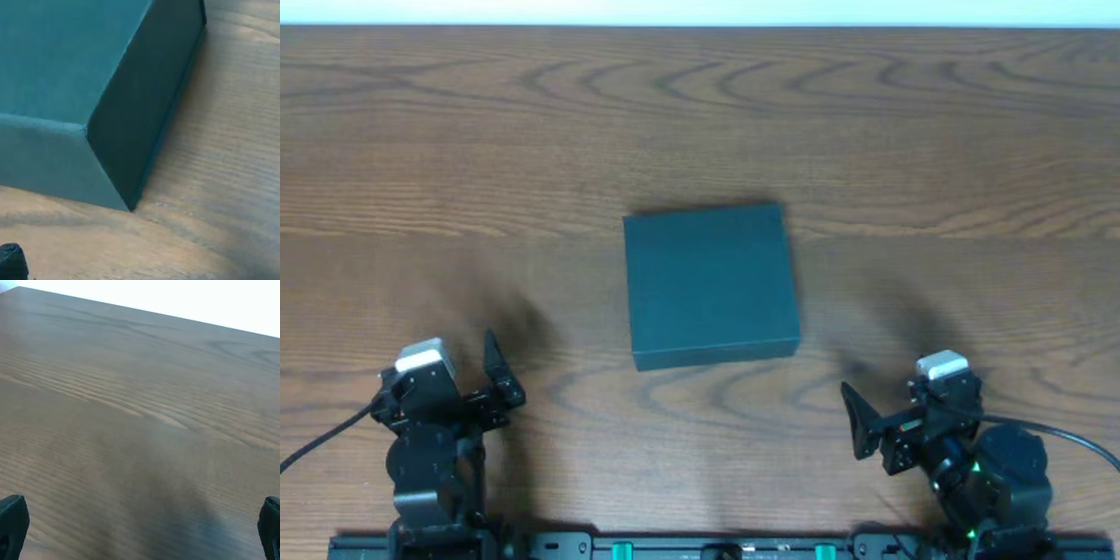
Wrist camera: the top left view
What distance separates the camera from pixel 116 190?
21.9 centimetres

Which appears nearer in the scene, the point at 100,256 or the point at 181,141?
the point at 100,256

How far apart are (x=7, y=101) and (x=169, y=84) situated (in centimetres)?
10.8

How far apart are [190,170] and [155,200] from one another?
2.9 centimetres

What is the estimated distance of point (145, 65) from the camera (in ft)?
0.746

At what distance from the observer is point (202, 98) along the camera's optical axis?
28.0 cm

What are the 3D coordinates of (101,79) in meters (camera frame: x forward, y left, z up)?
(0.195, 0.018, 0.029)

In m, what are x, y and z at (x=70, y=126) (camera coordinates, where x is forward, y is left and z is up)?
(0.182, 0.030, 0.006)

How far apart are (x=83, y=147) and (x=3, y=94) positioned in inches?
1.97

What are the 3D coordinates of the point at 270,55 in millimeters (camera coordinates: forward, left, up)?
(289, -102, 66)

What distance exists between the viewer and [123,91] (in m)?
0.207

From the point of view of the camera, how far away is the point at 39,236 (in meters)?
0.248

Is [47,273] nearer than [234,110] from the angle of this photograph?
Yes

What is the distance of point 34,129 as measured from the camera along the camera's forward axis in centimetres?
19.1

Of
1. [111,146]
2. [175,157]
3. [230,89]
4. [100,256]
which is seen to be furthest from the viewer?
[230,89]

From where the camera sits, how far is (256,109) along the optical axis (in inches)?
10.29

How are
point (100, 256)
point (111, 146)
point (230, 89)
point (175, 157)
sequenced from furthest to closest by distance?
point (230, 89)
point (175, 157)
point (100, 256)
point (111, 146)

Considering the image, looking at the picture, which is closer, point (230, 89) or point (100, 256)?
point (100, 256)

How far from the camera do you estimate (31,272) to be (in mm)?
236

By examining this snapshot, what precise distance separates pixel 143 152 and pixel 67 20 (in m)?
0.089

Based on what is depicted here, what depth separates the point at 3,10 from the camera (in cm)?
25.2

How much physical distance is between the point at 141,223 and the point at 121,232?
0.042 feet

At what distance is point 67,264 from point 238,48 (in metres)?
0.200
